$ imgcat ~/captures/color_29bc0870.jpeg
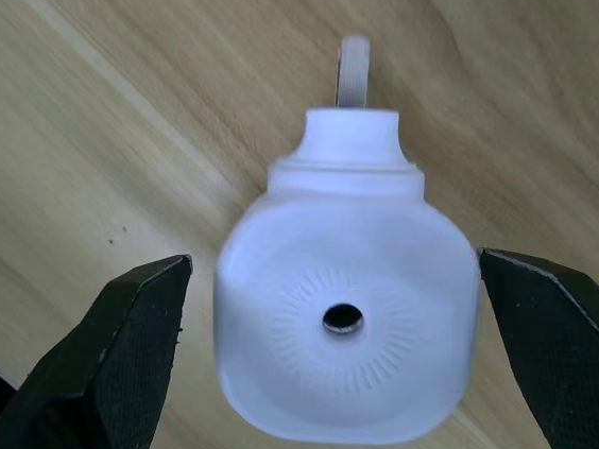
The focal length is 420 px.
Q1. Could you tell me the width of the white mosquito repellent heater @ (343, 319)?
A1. 5.0 cm or so.

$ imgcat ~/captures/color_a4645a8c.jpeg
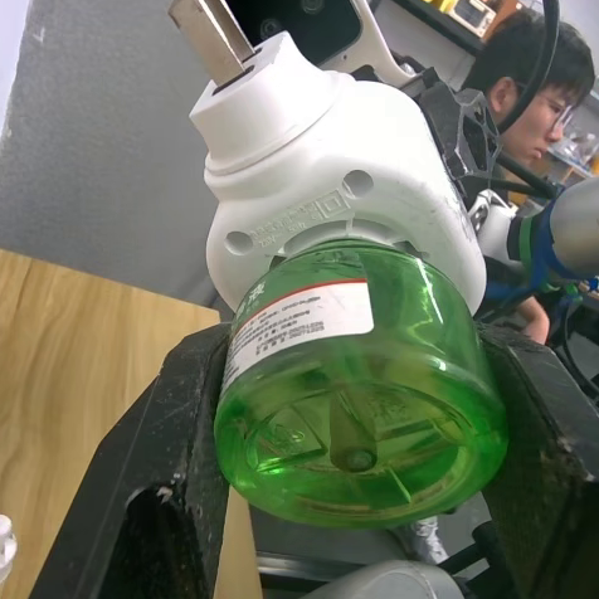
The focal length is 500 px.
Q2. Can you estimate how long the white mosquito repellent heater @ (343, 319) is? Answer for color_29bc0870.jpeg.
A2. It's about 9.6 cm long.

